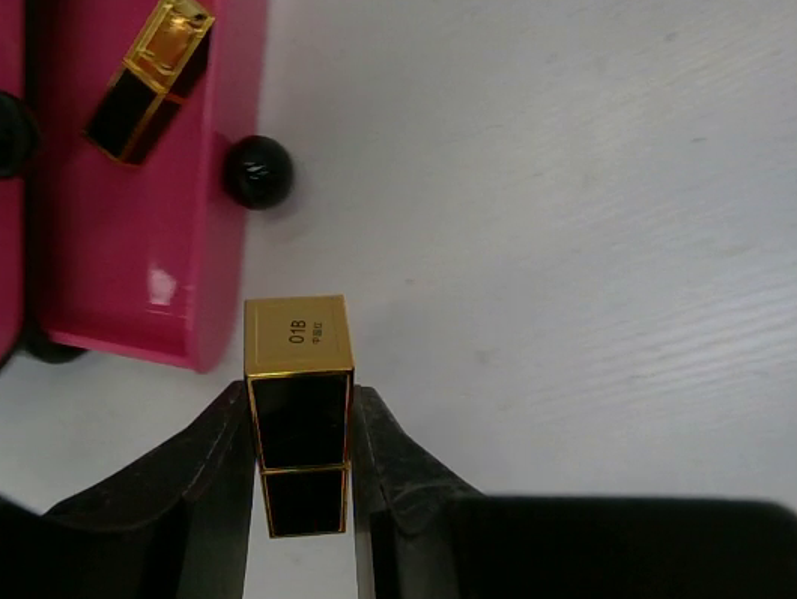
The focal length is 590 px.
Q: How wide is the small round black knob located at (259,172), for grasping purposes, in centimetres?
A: 2.9 centimetres.
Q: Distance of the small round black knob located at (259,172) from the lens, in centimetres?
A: 23.9 centimetres.
